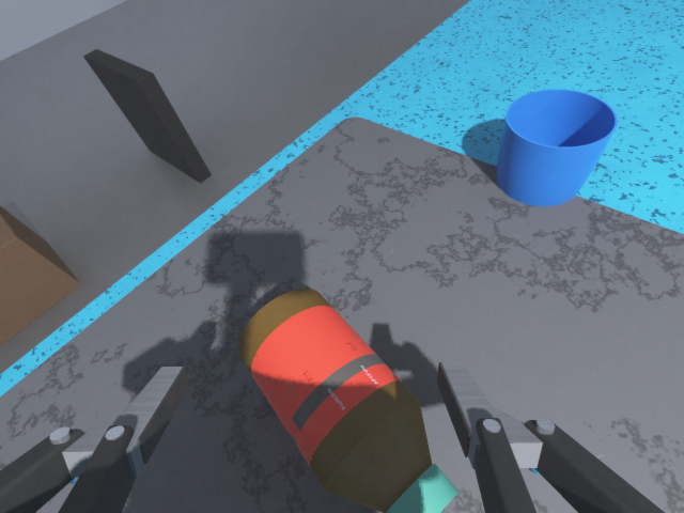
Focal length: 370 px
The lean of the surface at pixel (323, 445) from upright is 51°.
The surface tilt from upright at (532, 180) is 3°.
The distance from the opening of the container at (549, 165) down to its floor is 2 inches.
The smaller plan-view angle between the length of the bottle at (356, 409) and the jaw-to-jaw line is 53°.
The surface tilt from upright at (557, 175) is 2°.
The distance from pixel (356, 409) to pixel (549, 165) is 8 inches.
